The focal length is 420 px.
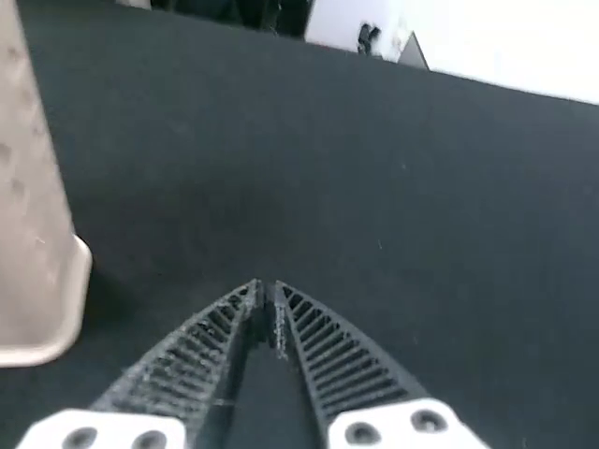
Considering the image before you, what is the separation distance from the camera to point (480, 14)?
1103 mm

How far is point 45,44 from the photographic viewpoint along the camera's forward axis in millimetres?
342

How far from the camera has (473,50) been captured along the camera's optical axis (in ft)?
3.67

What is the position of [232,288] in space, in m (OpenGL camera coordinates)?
(-0.037, -0.041, -0.254)

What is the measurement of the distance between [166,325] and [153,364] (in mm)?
145

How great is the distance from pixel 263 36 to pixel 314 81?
77 mm

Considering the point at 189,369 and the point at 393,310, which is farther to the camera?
the point at 393,310

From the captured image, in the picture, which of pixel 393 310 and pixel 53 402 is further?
pixel 393 310

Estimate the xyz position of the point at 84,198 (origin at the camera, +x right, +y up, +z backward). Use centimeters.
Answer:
(-13.2, 1.3, -27.0)

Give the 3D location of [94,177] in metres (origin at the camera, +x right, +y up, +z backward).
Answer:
(-0.131, 0.028, -0.281)

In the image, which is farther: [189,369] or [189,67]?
[189,67]

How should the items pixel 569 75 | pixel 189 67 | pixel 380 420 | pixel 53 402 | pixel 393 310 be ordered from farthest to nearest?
pixel 569 75 > pixel 189 67 > pixel 393 310 > pixel 53 402 > pixel 380 420

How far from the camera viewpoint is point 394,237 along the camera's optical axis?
0.997 feet

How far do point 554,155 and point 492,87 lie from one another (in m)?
0.10

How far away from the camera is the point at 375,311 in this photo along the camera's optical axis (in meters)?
0.27

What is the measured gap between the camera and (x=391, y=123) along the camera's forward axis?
38.4 centimetres

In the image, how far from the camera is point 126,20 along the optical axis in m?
0.38

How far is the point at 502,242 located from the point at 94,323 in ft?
0.93

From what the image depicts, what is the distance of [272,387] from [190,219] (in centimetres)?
11.8

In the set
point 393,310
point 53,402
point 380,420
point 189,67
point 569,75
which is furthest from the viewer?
point 569,75

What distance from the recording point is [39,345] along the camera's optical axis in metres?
0.21

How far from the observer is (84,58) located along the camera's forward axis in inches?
13.56

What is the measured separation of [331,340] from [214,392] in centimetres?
3.0
